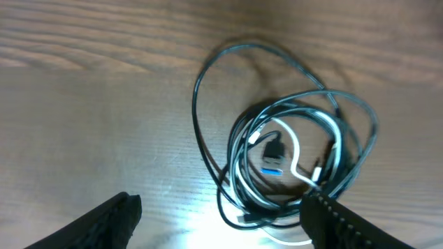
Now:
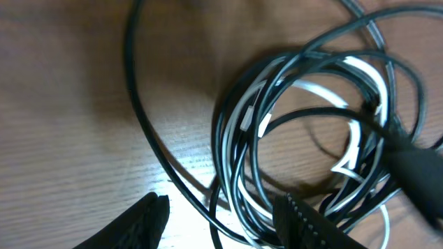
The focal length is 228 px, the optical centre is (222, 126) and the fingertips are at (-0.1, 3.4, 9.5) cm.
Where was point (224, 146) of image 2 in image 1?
[234, 147]
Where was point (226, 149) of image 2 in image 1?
[235, 149]
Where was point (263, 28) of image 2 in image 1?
[267, 88]
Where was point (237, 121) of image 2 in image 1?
[243, 133]
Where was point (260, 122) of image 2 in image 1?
[250, 135]
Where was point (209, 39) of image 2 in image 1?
[237, 89]
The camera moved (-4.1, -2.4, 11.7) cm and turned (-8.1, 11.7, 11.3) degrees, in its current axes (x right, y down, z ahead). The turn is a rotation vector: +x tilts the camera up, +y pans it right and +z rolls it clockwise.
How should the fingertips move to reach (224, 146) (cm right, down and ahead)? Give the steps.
Match in image 1: (234, 147)
Lens distortion: small
Corrected for the turn = (234, 147) rotated by (8.1, -11.7, -11.3) degrees = (188, 117)
Disparity in x = 188 - 224 = -36 px
Pixels from centre = 188 - 222 = -34 px
Depth = (focal length · move right - pixels from centre · move ahead) / disparity = (228 · (-4.1) - (-34) · 11.7) / (-36) = (-934.8 - (-397.8)) / (-36) = -537 / (-36) = 14.9 cm
Right of the camera = (x - centre x) · depth / focal length = (224 - 222) · 14.9 / 228 = 0.1 cm
Down from the camera = (y - centre y) · depth / focal length = (146 - 126) · 14.9 / 228 = 1.3 cm
From the fingertips = (right, down, depth) - fingertips = (0.1, 1.3, 14.9) - (-0.1, 3.4, 9.5) = (0.2, -2.1, 5.4) cm
Between the fingers? no
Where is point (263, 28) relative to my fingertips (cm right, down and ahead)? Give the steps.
Match in image 1: (267, 88)
Lens distortion: small
Corrected for the turn = (267, 88) rotated by (8.1, -11.7, -11.3) degrees = (209, 51)
Disparity in x = 209 - 263 = -54 px
Pixels from centre = 209 - 222 = -13 px
Depth = (focal length · move right - pixels from centre · move ahead) / disparity = (228 · (-4.1) - (-13) · 11.7) / (-54) = (-934.8 - (-152.1)) / (-54) = -782.7 / (-54) = 14.5 cm
Right of the camera = (x - centre x) · depth / focal length = (263 - 222) · 14.5 / 228 = 2.6 cm
Down from the camera = (y - centre y) · depth / focal length = (28 - 126) · 14.5 / 228 = -6.2 cm
From the fingertips = (right, down, depth) - fingertips = (2.6, -6.2, 14.5) - (-0.1, 3.4, 9.5) = (2.7, -9.6, 5.0) cm
Between the fingers? no
